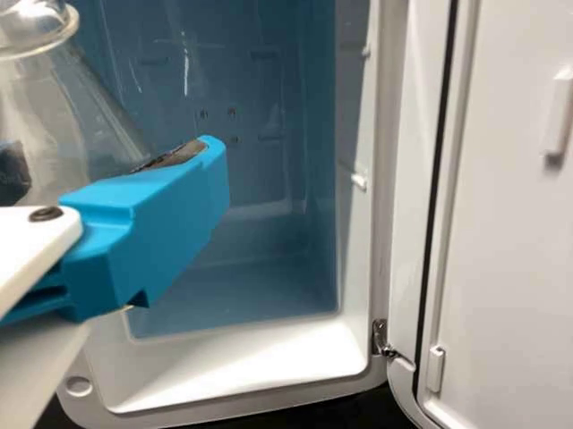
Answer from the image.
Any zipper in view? No.
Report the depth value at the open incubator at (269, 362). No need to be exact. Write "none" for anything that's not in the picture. 0.33 meters.
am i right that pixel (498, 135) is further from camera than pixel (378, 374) No.
